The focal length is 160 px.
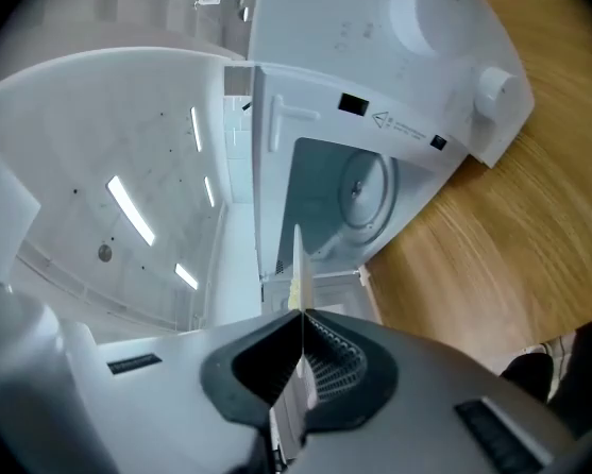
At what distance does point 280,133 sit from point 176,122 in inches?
215.24

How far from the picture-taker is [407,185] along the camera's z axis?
0.194 meters

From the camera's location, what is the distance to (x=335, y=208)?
16.54 inches

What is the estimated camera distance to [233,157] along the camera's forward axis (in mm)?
4961

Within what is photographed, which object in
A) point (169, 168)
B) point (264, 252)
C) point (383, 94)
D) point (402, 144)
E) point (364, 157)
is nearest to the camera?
point (383, 94)

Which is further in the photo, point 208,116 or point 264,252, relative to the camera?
point 208,116

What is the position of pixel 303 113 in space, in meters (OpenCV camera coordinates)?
(0.004, -0.082, 0.090)

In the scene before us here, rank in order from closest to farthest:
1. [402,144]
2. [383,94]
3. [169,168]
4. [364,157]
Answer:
1. [383,94]
2. [402,144]
3. [364,157]
4. [169,168]

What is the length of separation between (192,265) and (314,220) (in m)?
5.515

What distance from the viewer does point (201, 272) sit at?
4641 mm

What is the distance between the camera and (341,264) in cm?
37.0

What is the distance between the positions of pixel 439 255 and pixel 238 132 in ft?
18.572

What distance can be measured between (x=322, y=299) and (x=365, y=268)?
134 millimetres

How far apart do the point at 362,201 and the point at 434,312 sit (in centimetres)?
24.4

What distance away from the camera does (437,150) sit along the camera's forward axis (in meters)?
0.114

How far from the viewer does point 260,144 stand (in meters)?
0.105

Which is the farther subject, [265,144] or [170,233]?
[170,233]

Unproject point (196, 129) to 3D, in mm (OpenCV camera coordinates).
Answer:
(-2555, -2693, 3241)

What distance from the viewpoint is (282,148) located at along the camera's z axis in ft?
0.362

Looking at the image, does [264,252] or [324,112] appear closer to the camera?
[324,112]

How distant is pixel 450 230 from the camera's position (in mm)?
171

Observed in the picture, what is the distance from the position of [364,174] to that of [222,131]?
5566 millimetres

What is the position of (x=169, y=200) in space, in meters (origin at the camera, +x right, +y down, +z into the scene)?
(-3.416, -0.966, 3.672)
